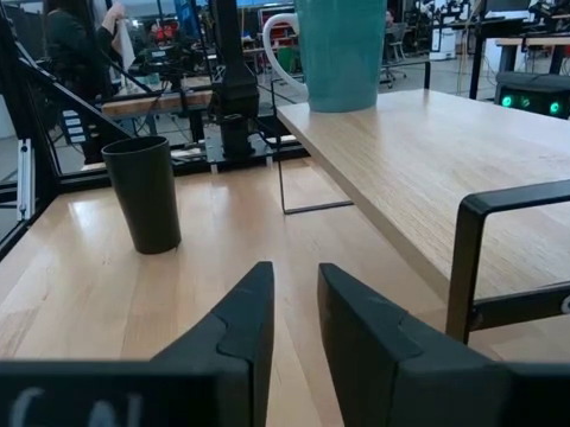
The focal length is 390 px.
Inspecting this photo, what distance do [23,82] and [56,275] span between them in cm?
37.3

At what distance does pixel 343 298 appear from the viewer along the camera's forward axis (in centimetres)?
8.4

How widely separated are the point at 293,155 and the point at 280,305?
0.46 m

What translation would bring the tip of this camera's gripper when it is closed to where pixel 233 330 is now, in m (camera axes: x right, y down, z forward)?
(-0.013, 0.001, -0.043)

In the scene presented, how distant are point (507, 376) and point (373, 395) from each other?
0.119 feet

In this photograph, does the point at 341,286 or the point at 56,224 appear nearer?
the point at 341,286

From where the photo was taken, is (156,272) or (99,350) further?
(156,272)

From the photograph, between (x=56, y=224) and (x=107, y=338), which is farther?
(x=56, y=224)

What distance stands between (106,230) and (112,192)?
164 millimetres

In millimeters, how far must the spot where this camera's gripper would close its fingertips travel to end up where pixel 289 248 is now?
345

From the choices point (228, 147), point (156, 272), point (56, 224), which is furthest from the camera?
point (228, 147)

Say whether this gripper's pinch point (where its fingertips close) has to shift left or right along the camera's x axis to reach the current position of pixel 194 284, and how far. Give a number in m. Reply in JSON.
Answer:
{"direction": "left", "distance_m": 0.100}

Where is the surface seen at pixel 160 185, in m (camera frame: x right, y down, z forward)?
(-0.147, -0.033, 0.448)

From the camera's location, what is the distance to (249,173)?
0.71 metres

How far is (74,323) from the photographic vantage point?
34.9cm

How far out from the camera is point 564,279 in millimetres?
127

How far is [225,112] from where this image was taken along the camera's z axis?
688 millimetres

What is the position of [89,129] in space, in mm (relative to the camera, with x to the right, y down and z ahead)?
(-376, -161, 720)

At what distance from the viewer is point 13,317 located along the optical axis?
363 mm

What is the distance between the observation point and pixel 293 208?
1.833 ft

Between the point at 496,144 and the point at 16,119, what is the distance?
69.6 cm

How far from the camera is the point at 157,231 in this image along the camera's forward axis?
460mm

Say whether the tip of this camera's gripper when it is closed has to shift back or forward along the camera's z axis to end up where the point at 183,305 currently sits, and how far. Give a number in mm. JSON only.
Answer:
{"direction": "forward", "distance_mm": 257}

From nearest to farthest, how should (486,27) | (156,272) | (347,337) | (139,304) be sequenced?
(347,337), (139,304), (156,272), (486,27)

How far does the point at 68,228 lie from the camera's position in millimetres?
546

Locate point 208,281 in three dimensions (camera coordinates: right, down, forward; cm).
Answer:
(-8.1, 7.2, 40.1)

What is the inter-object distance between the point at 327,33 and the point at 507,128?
0.20 m
